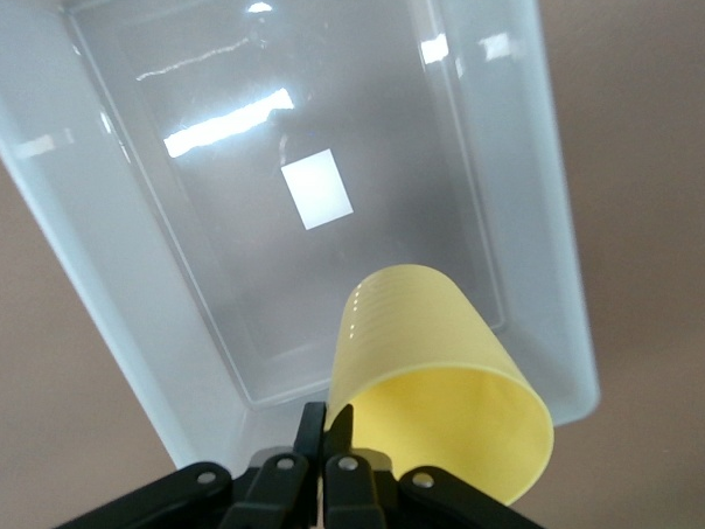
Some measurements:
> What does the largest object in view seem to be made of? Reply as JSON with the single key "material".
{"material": "plastic"}
> Determine the distance from the bin at column 119, row 293 to the spot at pixel column 267, row 92.
It comes to 150 millimeters.
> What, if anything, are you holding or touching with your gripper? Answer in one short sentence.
The gripper appears to be holding a yellow cup by its rim.
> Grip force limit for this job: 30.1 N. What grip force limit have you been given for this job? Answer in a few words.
30.1 N
> More than 400 millimeters between the camera and the spot at pixel column 539, row 155?
No
> Camera-to-bin at column 119, row 293 range?
Its depth is about 244 millimeters.
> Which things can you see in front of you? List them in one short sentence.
I can see a yellow cup, a translucent plastic bin, a brown surface and black gripper fingers.
